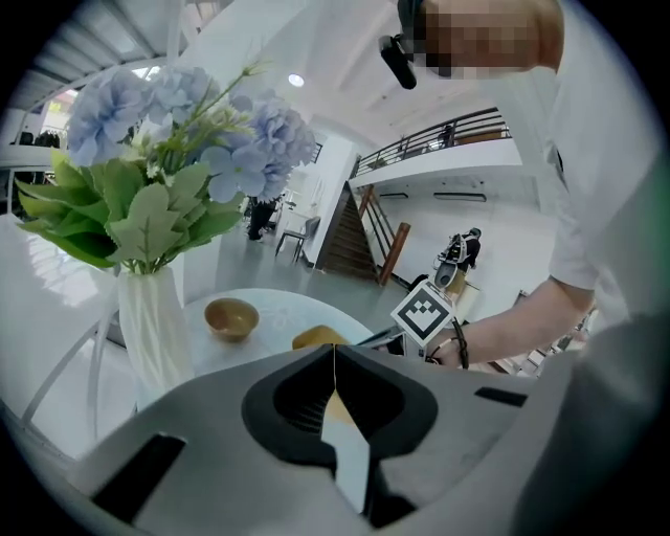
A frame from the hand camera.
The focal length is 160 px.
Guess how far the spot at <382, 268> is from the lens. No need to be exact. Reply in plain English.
The camera sees the spot at <382, 268> at a depth of 10 feet.
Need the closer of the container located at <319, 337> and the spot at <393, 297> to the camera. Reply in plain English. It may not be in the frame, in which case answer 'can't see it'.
Of the container located at <319, 337> and the spot at <393, 297>, the one in front from the camera's view is the container located at <319, 337>.
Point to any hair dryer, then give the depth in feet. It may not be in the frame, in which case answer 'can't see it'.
can't see it
